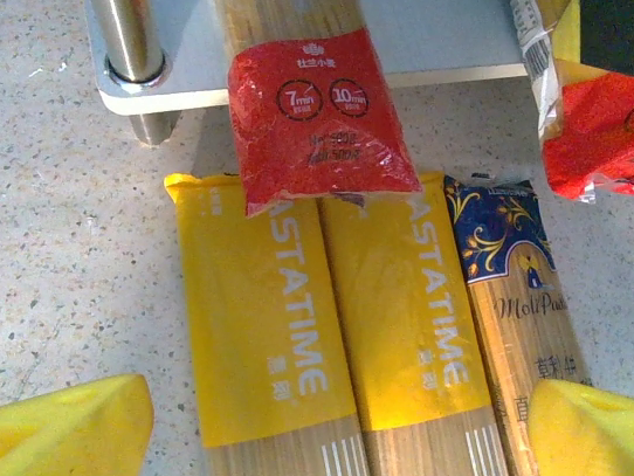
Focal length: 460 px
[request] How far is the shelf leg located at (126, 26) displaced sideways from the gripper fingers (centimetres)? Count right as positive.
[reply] -9.1
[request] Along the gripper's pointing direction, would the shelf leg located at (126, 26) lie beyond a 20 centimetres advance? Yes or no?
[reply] no
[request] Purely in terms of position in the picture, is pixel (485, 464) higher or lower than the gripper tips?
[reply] lower
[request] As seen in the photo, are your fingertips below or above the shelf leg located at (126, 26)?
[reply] below
